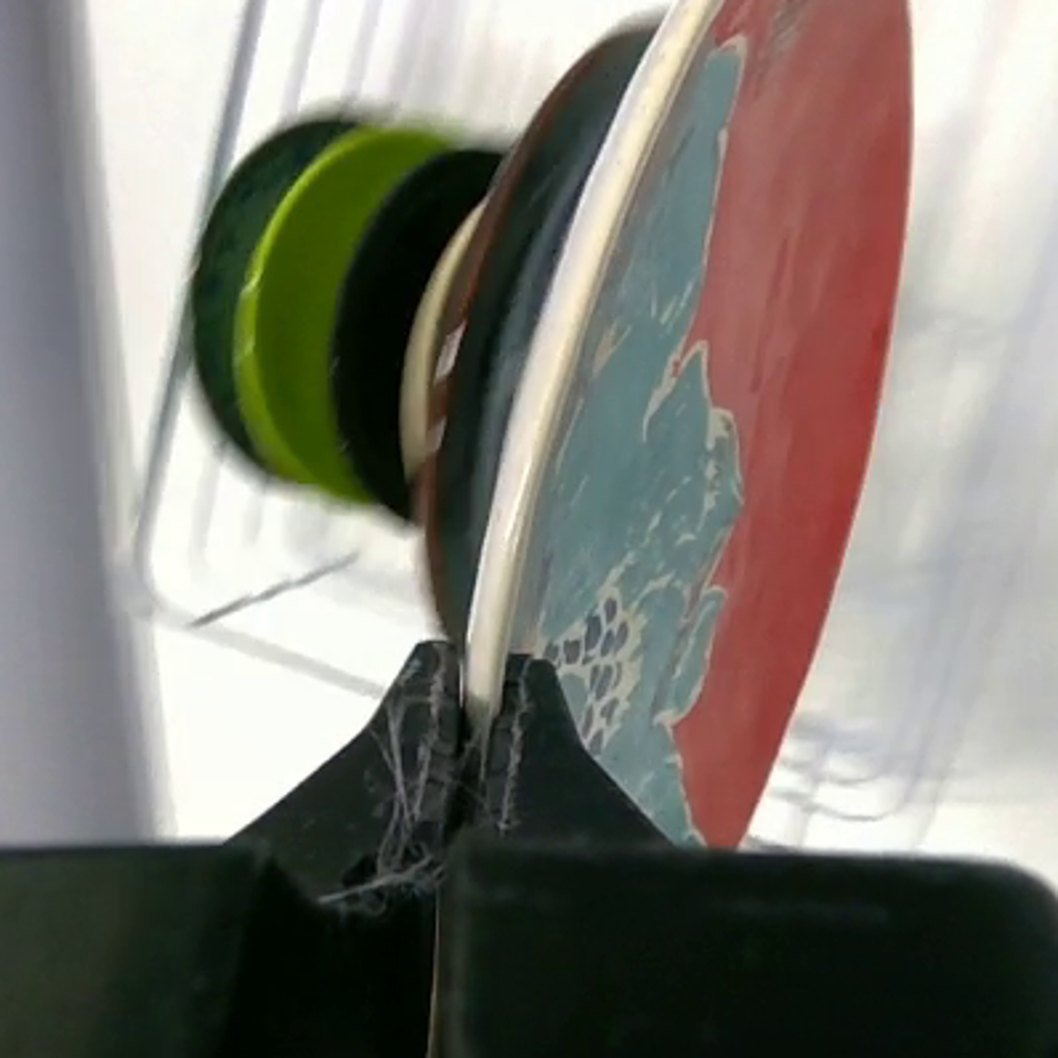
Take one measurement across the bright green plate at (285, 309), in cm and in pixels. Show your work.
Real size ~ 12.8 cm
Opposite edges: (286, 473), (366, 129)
Size in pixels = sqrt((366 - 286)**2 + (473 - 129)**2) = 353 px
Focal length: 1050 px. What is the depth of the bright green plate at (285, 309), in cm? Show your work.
Distance = focal length * real size / size in pixels = 1050 * 12.8 / 353 = 38.1 cm
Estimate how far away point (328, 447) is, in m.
0.380
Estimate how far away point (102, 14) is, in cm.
53.9
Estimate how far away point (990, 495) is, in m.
0.420
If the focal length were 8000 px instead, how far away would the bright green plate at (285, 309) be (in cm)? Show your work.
Distance = focal length * real size / size in pixels = 8000 * 12.8 / 353 = 290.1 cm
